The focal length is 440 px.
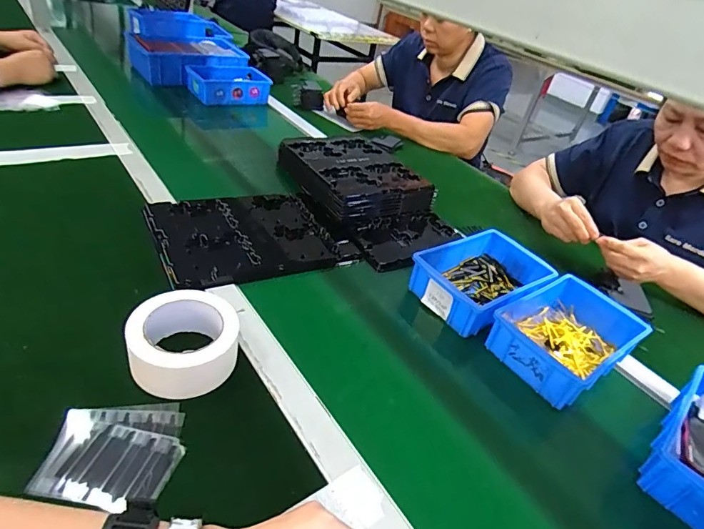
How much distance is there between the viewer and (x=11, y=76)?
0.868 meters

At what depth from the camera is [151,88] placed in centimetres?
105.7

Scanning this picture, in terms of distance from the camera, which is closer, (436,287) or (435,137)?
(436,287)

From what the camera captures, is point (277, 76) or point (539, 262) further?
point (277, 76)

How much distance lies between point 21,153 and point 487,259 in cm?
78.0

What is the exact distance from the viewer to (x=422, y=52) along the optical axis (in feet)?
4.161

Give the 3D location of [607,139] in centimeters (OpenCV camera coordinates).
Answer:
(55.1, -26.8, 94.2)

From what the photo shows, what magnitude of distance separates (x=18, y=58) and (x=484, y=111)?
1039 mm

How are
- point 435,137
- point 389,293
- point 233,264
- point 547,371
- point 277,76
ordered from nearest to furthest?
point 547,371 < point 233,264 < point 389,293 < point 435,137 < point 277,76

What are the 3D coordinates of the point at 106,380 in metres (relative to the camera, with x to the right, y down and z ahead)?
(-0.248, 0.117, 0.443)

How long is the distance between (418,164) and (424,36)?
41.0 cm

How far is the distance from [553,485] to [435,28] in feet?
3.557

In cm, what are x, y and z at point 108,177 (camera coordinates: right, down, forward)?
(-40.0, -14.2, 71.8)

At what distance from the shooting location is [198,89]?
99.8 centimetres

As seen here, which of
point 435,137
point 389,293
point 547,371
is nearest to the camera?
point 547,371

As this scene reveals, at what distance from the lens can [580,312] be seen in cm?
66.4

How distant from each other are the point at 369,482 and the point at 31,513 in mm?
266

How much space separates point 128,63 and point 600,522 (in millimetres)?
1260

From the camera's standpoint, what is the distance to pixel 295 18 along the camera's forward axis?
2.002 metres

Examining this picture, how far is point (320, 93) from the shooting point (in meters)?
1.130

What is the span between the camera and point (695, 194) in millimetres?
827

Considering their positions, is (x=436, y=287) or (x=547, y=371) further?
(x=436, y=287)

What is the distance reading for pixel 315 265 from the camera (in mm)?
662
